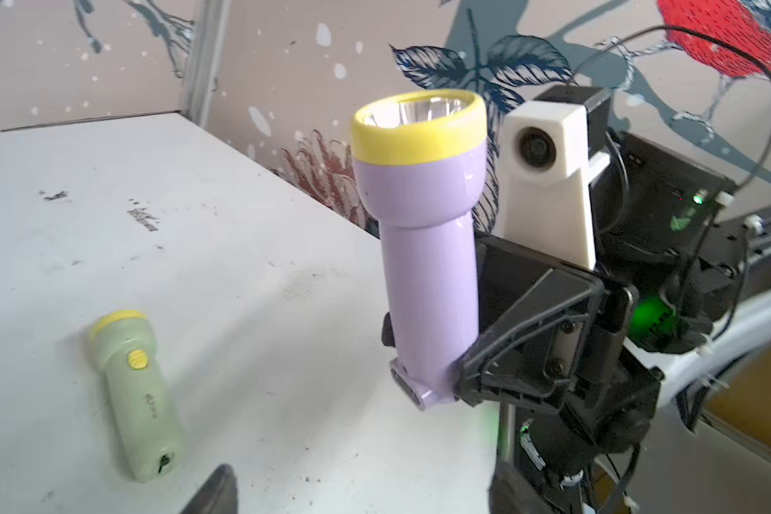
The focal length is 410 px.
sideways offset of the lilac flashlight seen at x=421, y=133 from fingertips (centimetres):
right: 2
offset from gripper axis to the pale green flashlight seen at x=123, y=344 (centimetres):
left: 18, down: 11
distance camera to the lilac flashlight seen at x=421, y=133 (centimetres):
12
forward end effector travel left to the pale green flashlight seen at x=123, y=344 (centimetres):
18
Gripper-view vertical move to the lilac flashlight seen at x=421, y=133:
up
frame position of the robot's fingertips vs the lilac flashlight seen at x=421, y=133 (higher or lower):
lower
